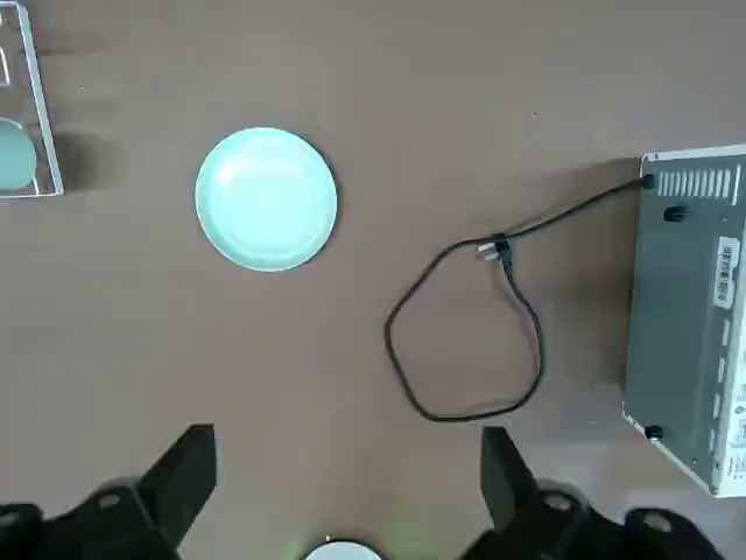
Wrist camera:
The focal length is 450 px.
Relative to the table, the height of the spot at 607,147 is 0 millimeters.
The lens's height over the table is 615 millimeters.
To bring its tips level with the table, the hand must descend 475 millimeters.
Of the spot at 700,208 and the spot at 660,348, the spot at 700,208 is higher.
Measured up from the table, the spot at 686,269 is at 122 millimeters.
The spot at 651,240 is 48 millimeters above the table.
